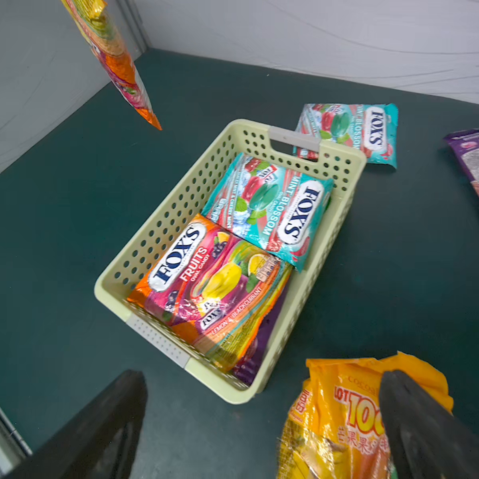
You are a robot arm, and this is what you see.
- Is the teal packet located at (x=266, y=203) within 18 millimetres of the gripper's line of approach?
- no
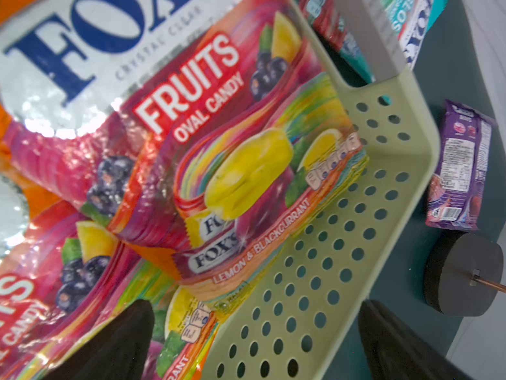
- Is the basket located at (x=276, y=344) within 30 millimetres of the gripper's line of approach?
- no
